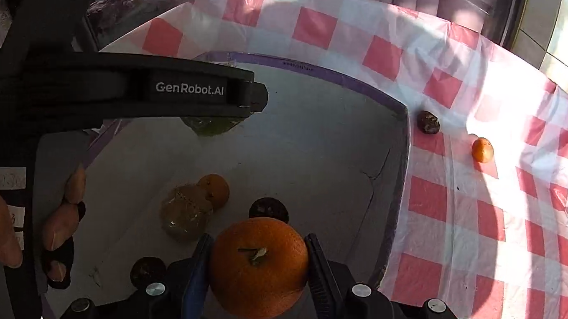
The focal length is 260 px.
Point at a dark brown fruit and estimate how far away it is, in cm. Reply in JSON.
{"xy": [427, 122], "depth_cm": 32.4}
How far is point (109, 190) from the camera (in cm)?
24.9
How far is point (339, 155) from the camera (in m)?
0.307
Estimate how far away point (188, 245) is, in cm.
27.2
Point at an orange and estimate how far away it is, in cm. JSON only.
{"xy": [258, 265], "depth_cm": 9.1}
